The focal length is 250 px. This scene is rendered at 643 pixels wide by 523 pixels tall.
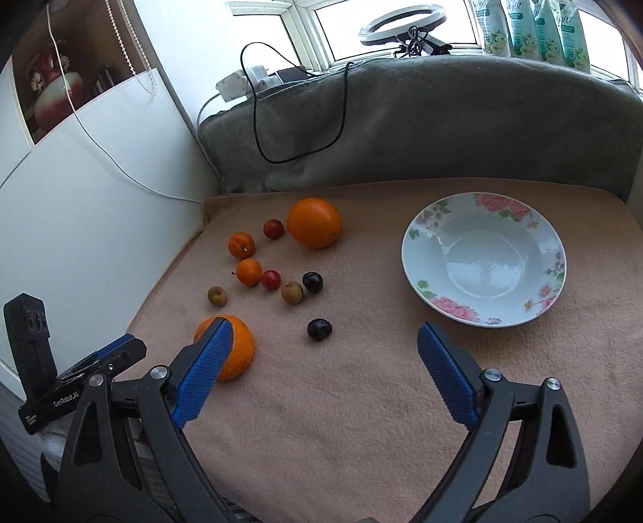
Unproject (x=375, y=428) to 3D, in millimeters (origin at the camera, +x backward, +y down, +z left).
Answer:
(-154, 135, -41)

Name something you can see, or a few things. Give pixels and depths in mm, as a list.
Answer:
- floral bowl (418, 241): 248 mm

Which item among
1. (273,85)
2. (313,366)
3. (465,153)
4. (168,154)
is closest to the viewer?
(313,366)

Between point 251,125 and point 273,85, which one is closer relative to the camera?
point 273,85

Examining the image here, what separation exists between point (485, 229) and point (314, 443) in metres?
0.277

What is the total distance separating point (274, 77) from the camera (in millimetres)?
341

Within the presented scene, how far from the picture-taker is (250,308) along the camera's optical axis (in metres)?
0.296

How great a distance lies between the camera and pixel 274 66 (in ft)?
2.388

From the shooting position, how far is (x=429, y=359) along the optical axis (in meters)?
0.092

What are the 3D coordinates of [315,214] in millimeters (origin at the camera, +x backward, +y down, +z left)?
(-301, -49, 9)

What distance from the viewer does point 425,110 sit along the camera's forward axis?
248mm

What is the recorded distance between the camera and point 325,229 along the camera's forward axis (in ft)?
0.986

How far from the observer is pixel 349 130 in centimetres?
31.4

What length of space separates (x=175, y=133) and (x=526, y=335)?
25.15 inches

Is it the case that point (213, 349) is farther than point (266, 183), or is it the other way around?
point (266, 183)

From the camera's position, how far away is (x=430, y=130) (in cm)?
26.4

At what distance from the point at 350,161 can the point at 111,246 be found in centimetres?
43.4

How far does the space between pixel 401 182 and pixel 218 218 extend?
0.378m
